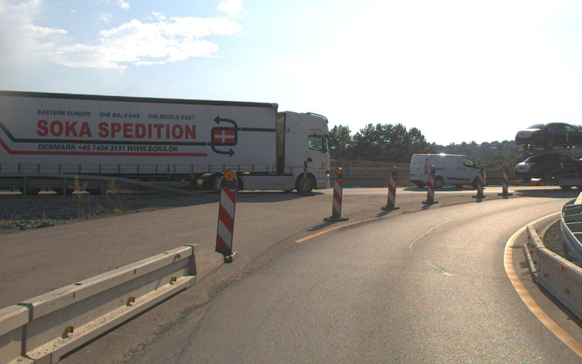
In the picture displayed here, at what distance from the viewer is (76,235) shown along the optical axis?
13827mm

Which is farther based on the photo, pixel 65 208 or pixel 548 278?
pixel 65 208

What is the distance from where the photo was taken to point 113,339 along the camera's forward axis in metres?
5.96

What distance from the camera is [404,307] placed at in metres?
7.76

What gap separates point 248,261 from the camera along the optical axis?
11081mm

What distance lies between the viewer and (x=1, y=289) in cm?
808

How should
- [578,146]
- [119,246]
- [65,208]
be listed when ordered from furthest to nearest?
[578,146]
[65,208]
[119,246]

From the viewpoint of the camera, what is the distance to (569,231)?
12.6 m

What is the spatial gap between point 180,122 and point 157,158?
1.79m

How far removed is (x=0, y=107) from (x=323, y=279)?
69.0 feet

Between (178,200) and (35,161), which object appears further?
(35,161)

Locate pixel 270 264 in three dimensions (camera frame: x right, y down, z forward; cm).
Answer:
(-33, 130, 1083)

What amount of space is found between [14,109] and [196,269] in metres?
20.4

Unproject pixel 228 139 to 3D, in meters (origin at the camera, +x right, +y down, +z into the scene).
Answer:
(-2.82, -1.84, 29.79)

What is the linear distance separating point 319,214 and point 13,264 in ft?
39.9

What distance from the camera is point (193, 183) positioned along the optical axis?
29630 millimetres

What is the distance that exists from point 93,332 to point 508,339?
156 inches

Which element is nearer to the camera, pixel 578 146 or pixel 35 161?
pixel 35 161

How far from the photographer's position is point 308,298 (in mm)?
8203

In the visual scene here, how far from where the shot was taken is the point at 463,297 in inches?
336

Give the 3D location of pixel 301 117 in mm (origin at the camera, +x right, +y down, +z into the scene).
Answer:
(514, -2973, 31293)

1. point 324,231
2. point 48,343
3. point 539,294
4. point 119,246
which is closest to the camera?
point 48,343

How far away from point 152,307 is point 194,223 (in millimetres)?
9880
